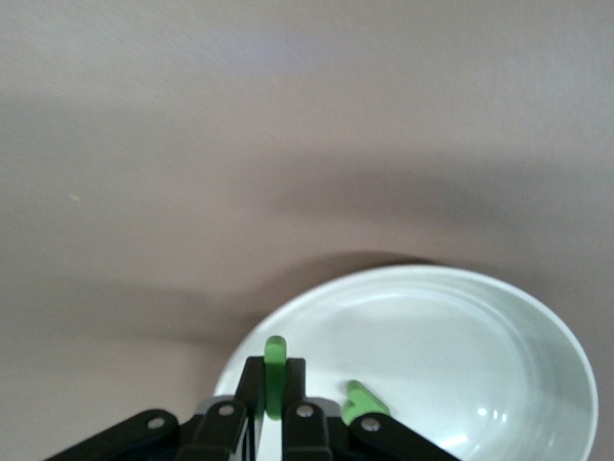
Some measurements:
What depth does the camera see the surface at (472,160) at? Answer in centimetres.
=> 18.6 cm
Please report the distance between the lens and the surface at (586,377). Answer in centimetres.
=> 19.3 cm
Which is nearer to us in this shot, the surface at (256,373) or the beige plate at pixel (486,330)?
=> The surface at (256,373)
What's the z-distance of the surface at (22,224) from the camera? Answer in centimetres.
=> 19.5 cm
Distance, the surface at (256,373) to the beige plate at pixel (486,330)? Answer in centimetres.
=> 12.8 cm
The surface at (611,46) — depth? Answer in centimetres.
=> 17.2 cm
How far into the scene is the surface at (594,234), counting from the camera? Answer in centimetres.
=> 19.7 cm
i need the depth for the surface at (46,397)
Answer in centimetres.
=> 22.7 cm
